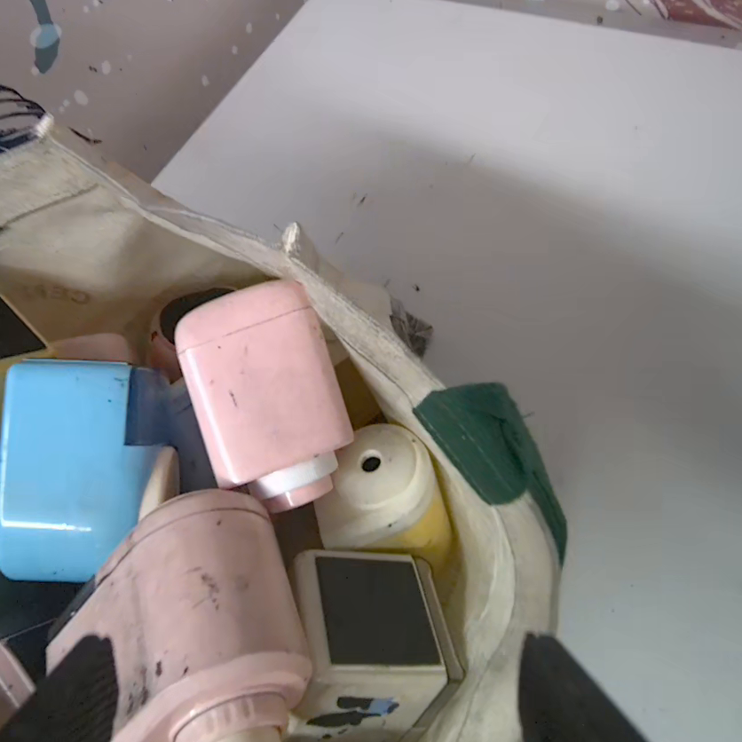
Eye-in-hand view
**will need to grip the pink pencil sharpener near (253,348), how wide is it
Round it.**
5 centimetres

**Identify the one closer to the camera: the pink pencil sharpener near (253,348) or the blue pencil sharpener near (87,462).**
the pink pencil sharpener

